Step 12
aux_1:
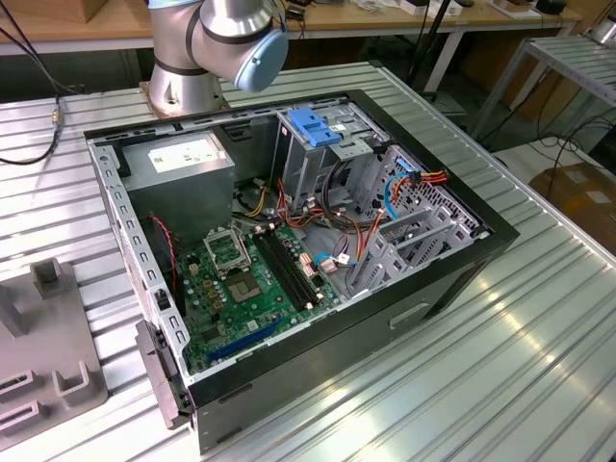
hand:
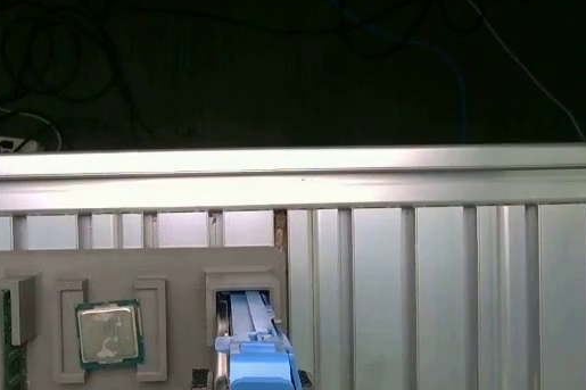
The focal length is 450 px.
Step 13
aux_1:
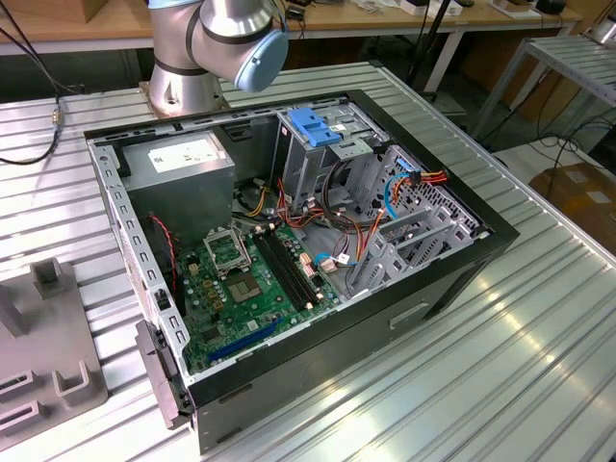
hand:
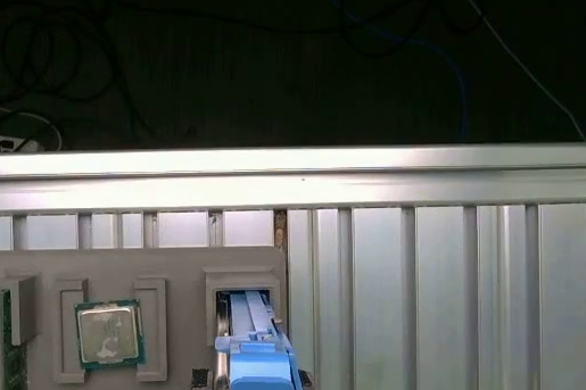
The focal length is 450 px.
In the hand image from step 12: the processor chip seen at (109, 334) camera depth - 0.26 m
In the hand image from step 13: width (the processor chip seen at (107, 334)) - 0.04 m
